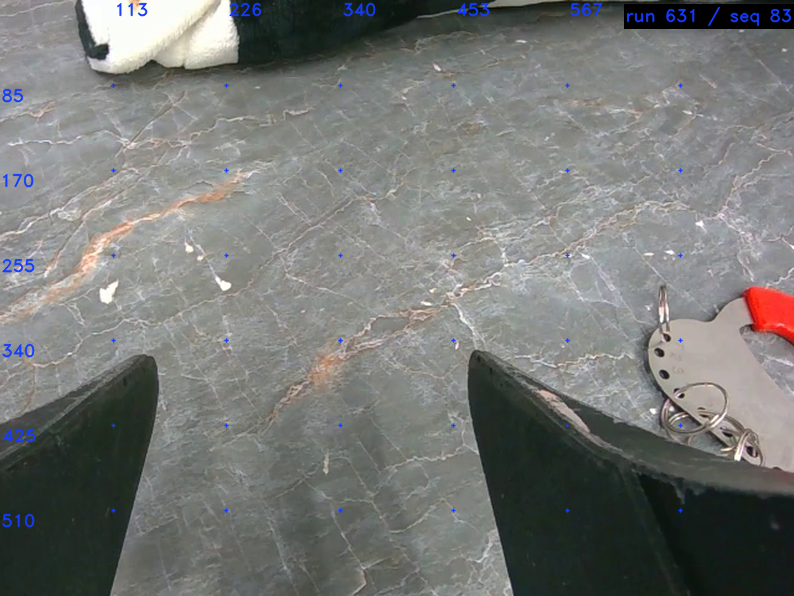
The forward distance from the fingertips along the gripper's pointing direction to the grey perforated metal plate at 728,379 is 0.029 m.
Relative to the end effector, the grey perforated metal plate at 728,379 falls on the right.
